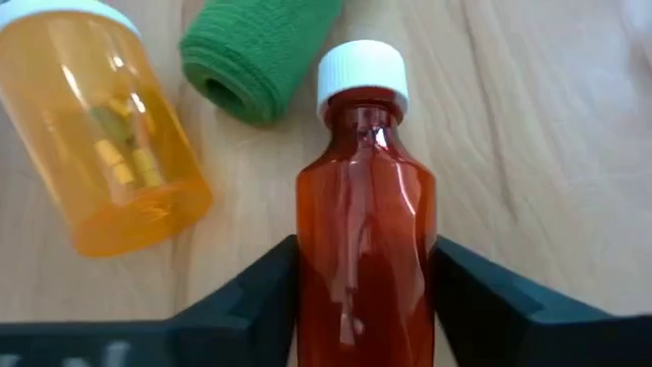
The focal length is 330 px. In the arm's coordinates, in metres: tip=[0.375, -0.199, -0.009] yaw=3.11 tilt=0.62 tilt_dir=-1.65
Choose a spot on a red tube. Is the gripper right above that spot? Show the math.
Red tube: at (364, 234)
Where the gripper would land: (359, 244)
Gap right in the image: about -0.002 m
Gap up in the image: about -0.001 m
Image right, in the arm's axes = (cos(yaw), sin(yaw)) = (cos(3.11), sin(3.11)) = (-1.000, 0.032)
Image up, in the arm's axes = (-sin(yaw), cos(yaw)) = (-0.032, -1.000)
Move = gap right * image right + gap up * image up = -0.002 * (-1.000, 0.032) + (-0.001) * (-0.032, -1.000) = (0.002, 0.001) m
New position = tip + move = (0.375, -0.199) + (0.002, 0.001) = (0.377, -0.198) m
Length of the move = sqrt(0.002^2 + 0.001^2) = 0.002 m
Lined up (within 0.02 m)? 0.002 < 0.02, so yes
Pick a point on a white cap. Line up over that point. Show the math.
White cap: at (363, 74)
Where the gripper would land: (359, 244)
Gap right in the image: about 0.000 m
Gap up in the image: about 0.045 m
Image right, in the arm's axes = (cos(yaw), sin(yaw)) = (cos(3.11), sin(3.11)) = (-1.000, 0.032)
Image up, in the arm's axes = (-sin(yaw), cos(yaw)) = (-0.032, -1.000)
Move = gap right * image right + gap up * image up = 0.000 * (-1.000, 0.032) + 0.045 * (-0.032, -1.000) = (-0.001, -0.045) m
New position = tip + move = (0.375, -0.199) + (-0.001, -0.045) = (0.374, -0.244) m
Length of the move = sqrt((-0.001)^2 + (-0.045)^2) = 0.045 m
Lined up before the move (within 0.02 m)? 0.045 >= 0.02, so no
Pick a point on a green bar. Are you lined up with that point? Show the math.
Green bar: at (255, 51)
Where the gripper would land: (359, 244)
Gap right in the image: about -0.035 m
Gap up in the image: about 0.060 m
Image right, in the arm's axes = (cos(yaw), sin(yaw)) = (cos(3.11), sin(3.11)) = (-1.000, 0.032)
Image up, in the arm's axes = (-sin(yaw), cos(yaw)) = (-0.032, -1.000)
Move = gap right * image right + gap up * image up = -0.035 * (-1.000, 0.032) + 0.060 * (-0.032, -1.000) = (0.033, -0.061) m
New position = tip + move = (0.375, -0.199) + (0.033, -0.061) = (0.408, -0.260) m
Length of the move = sqrt(0.033^2 + (-0.061)^2) = 0.069 m
Lined up (within 0.02 m)? 0.069 >= 0.02, so no
